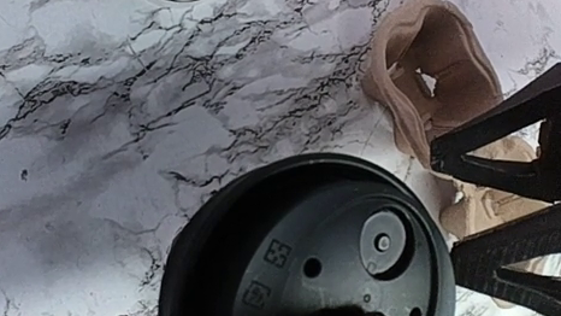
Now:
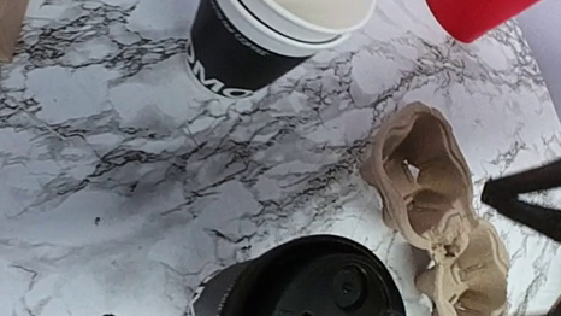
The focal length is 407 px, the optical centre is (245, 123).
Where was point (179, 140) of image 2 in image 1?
[121, 62]
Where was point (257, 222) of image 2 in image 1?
[228, 157]
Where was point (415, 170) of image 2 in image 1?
[431, 80]
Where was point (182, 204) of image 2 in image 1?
[128, 142]
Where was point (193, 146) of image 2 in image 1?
[138, 68]
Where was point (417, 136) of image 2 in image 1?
[430, 37]
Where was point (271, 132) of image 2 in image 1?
[241, 41]
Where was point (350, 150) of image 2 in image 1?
[347, 58]
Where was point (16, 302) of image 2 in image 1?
out of view
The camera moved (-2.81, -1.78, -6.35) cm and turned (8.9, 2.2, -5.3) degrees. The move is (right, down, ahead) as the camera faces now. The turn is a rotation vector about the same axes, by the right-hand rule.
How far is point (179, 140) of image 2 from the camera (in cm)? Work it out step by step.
Same point in image 1: (121, 62)
Lens distortion: too large to triangulate
Estimated depth ≈ 27.1 cm
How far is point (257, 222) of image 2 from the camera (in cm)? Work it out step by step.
Same point in image 1: (228, 157)
Lens distortion: small
With the camera's turn undone = (228, 157) rotated by (-8.9, -2.2, 5.3) degrees = (206, 220)
Shift in x = 206 − 257 = -51 px
Pixels from centre = 206 − 245 = -39 px
Depth = (focal length × move right − pixels from centre × move ahead) / shift = (407 × (-2.81) − (-39) × (-6.35)) / (-51) = (-1143.67 − 247.65) / (-51) = -1391.32 / (-51) = 27.3 cm
